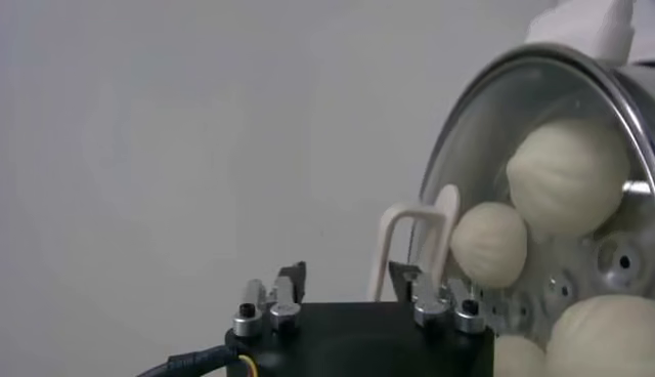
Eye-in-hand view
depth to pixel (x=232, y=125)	53.8 centimeters.
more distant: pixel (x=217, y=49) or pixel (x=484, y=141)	Pixel (x=217, y=49).
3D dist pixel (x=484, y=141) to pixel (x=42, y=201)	65.9 centimeters.
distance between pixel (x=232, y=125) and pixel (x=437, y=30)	35.8 centimeters.
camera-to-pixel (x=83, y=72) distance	51.9 centimeters.
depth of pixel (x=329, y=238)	57.2 centimeters.
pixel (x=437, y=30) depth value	52.7 centimeters.
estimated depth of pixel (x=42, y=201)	54.4 centimeters.
